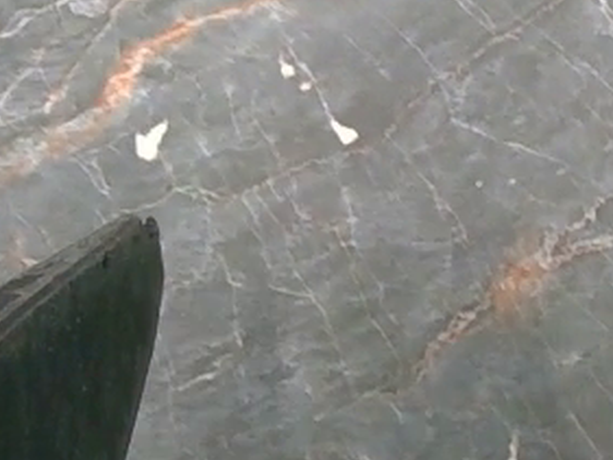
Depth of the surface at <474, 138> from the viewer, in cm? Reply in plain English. I'd say 22.9 cm.
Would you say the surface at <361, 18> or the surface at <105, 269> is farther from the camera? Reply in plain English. The surface at <361, 18> is further away.
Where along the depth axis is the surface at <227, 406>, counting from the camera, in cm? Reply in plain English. Somewhere near 21.0 cm.
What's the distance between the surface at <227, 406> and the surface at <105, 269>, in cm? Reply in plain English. Just about 8.7 cm.
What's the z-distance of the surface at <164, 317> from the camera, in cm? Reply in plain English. The camera is 22.0 cm from the surface at <164, 317>.
